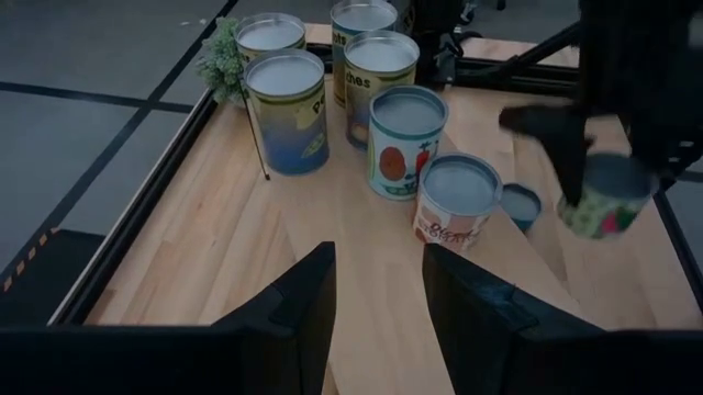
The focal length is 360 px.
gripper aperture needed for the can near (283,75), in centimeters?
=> 5.9 centimeters
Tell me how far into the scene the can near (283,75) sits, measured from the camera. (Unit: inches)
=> 11.7 inches
